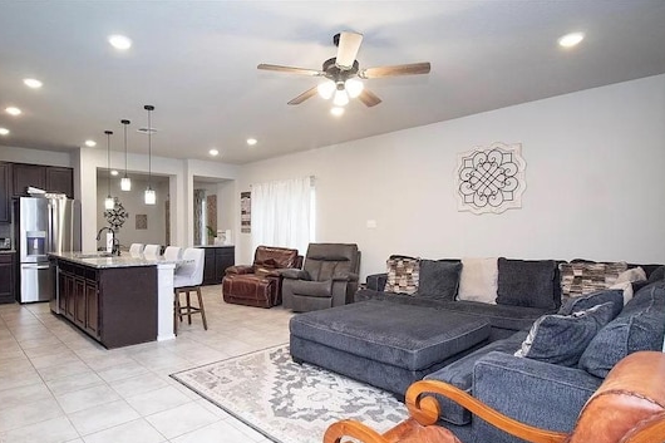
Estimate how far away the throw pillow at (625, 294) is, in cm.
244.0
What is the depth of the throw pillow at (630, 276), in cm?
318.6
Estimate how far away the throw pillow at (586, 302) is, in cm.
209.6
